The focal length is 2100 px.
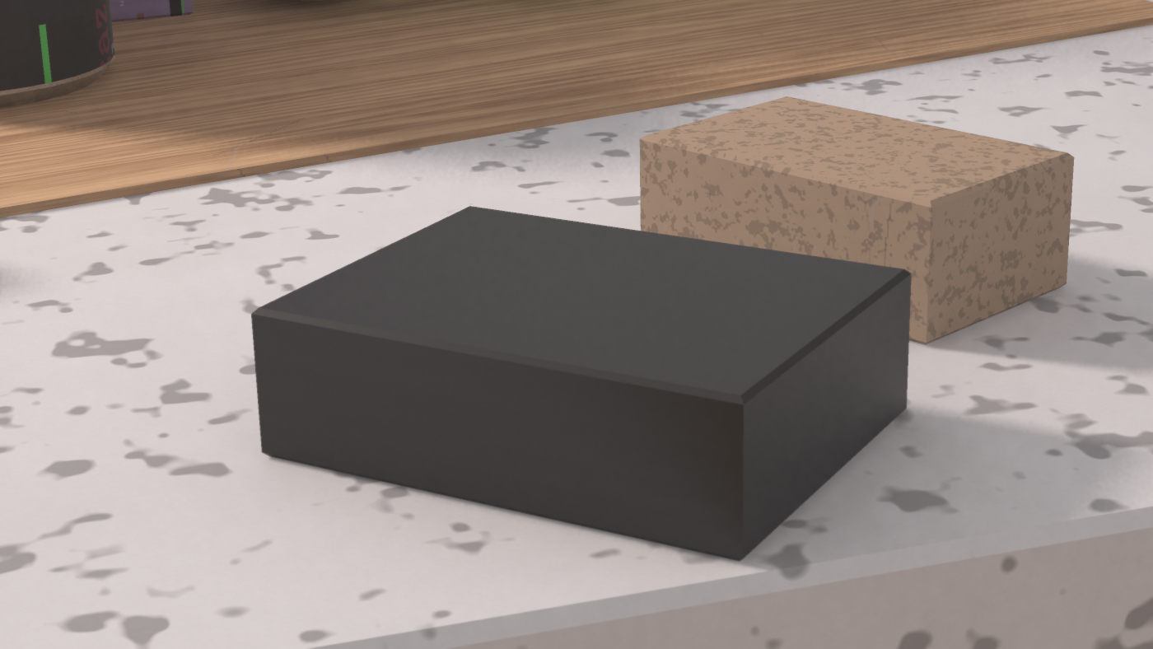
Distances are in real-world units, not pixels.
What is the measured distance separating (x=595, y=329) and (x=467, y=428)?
22mm

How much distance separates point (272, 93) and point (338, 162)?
0.061m

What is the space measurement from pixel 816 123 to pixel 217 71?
0.667 feet

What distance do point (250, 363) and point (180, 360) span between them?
0.46 inches

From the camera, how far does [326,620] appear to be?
252 millimetres

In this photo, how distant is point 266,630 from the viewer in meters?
0.250

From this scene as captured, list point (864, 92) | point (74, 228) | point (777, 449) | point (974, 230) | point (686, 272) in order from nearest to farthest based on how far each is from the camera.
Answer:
point (777, 449)
point (686, 272)
point (974, 230)
point (74, 228)
point (864, 92)

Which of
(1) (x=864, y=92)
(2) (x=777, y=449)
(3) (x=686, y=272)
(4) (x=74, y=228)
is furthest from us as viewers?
(1) (x=864, y=92)

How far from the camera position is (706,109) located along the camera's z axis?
487 mm

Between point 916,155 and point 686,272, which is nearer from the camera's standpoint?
point 686,272

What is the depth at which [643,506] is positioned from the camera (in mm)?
268

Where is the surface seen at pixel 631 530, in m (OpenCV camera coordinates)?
(0.007, 0.027, 0.271)

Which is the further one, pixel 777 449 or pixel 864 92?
pixel 864 92

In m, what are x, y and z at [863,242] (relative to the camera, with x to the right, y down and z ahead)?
(0.046, -0.013, 0.340)

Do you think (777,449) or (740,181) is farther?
(740,181)

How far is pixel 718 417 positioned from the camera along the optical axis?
0.849 ft

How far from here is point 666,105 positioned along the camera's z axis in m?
0.491

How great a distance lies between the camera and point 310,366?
28.9 cm

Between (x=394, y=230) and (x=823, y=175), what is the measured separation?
96 millimetres

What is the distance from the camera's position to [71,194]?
0.423m

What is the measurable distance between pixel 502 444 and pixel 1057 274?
4.95 inches

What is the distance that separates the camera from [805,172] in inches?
13.61

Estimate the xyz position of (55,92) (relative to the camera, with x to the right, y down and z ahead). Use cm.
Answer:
(-12.4, -5.5, 50.1)
